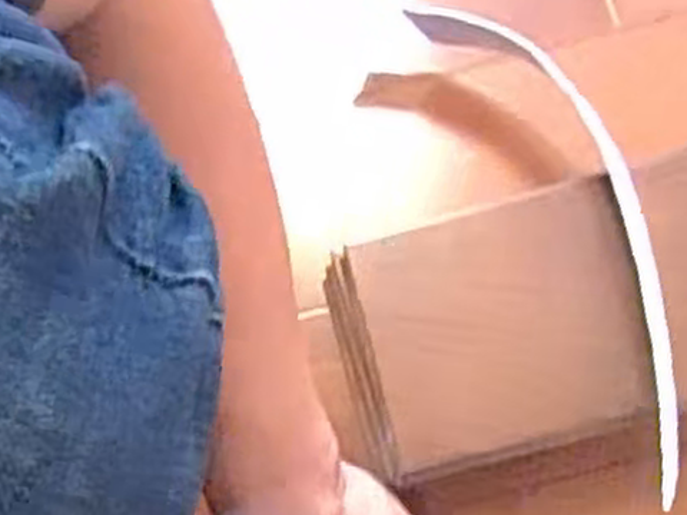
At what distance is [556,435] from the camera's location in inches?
20.28

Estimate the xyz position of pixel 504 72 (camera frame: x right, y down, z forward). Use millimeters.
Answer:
(97, -111, 653)

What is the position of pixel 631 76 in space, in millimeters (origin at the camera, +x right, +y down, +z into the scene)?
(175, -110, 655)

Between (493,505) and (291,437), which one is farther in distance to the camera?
(493,505)

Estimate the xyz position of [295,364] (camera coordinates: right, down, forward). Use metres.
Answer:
(-0.021, 0.048, 0.480)

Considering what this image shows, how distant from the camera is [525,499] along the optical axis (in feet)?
1.791

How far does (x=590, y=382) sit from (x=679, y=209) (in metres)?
0.106

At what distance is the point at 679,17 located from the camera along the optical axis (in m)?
0.664

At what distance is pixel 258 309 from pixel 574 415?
0.170 metres

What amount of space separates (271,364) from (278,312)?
23mm

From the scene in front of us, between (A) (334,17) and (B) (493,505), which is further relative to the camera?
(A) (334,17)

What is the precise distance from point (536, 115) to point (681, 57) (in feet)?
0.322

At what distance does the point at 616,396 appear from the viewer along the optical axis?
1.693ft

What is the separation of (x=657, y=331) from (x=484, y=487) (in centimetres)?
12.0

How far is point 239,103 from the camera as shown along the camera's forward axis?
1.361ft

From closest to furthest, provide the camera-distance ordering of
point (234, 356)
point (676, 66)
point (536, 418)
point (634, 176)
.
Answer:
point (234, 356) → point (536, 418) → point (634, 176) → point (676, 66)

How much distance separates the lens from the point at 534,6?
2.201ft

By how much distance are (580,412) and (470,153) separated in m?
0.204

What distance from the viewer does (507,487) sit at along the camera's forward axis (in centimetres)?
54.7

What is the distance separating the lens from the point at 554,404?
52.1 cm

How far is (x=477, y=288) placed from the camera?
1.819 feet

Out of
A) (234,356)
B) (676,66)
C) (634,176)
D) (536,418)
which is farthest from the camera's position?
(676,66)
